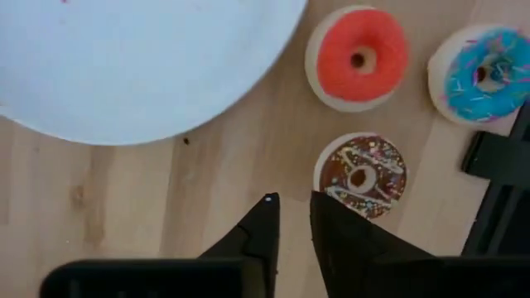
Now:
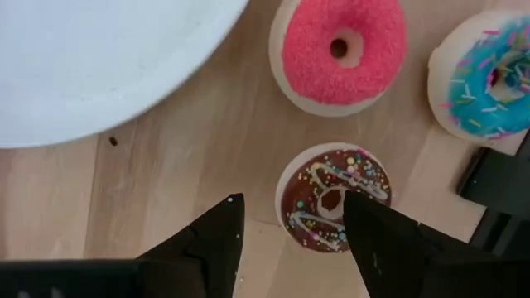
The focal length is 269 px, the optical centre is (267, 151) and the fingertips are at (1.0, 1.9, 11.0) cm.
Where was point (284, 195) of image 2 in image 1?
[321, 173]
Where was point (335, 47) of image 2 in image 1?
[354, 59]
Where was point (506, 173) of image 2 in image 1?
[504, 152]
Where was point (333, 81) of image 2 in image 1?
[355, 84]
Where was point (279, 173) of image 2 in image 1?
[315, 158]
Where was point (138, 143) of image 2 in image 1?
[205, 140]
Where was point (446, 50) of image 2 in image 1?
[440, 57]
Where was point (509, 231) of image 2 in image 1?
[514, 201]
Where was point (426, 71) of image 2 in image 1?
[426, 73]
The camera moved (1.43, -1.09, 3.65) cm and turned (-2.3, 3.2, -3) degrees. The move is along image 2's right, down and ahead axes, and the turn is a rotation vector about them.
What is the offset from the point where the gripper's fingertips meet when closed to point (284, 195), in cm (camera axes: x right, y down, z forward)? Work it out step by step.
In image 1: (321, 173)
Lens distortion: small
Without the rotation = (321, 173) rotated by (2.3, -3.2, 3) degrees = (304, 164)
Parallax in y = 164 - 195 = -31 px
Pixels from centre = 164 - 151 = 13 px
Depth = (focal length * move down - pixels from centre * move ahead) / parallax = (269 * (-1.09) - 13 * 3.65) / (-31) = (-293.21 - 47.45) / (-31) = -340.66 / (-31) = 11.0 cm
Right of the camera = (x - centre x) * depth / focal length = (284 - 267) * 11.0 / 269 = 0.7 cm
Down from the camera = (y - centre y) * depth / focal length = (195 - 151) * 11.0 / 269 = 1.8 cm
Offset = (right, down, depth) - fingertips = (0.7, 1.8, 11.0) - (1.0, 1.9, 11.0) = (-0.3, -0.1, 0.0) cm
Would closing now pinch that exact spot? yes
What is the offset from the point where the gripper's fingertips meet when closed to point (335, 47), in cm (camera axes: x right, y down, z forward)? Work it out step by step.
In image 1: (354, 59)
Lens distortion: small
Without the rotation = (354, 59) rotated by (2.3, -3.2, 3) degrees = (344, 53)
Parallax in x = 344 - 335 = 9 px, too small to triangulate
Estimated depth ~ 9.9 cm
Right of the camera = (x - centre x) * depth / focal length = (335 - 267) * 9.9 / 269 = 2.5 cm
Down from the camera = (y - centre y) * depth / focal length = (47 - 151) * 9.9 / 269 = -3.8 cm
Offset = (right, down, depth) - fingertips = (2.5, -3.8, 9.9) - (1.0, 1.9, 11.0) = (1.5, -5.7, -1.1) cm
Would closing now pinch that exact spot? no
